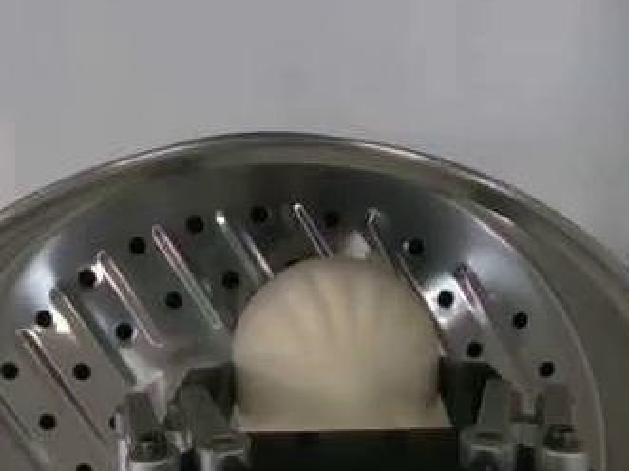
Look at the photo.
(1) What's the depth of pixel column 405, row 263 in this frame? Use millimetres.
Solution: Its depth is about 250 mm.
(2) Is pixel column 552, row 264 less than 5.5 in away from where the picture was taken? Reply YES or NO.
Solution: NO.
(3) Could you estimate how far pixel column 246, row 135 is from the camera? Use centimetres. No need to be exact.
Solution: The camera is 17 cm from pixel column 246, row 135.
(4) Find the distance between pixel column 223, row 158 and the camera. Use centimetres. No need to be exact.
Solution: It's roughly 17 cm from the lens.
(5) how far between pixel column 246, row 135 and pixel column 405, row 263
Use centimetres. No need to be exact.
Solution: Somewhere around 11 cm.
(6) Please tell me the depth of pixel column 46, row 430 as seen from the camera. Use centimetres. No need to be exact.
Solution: 25 cm, roughly.
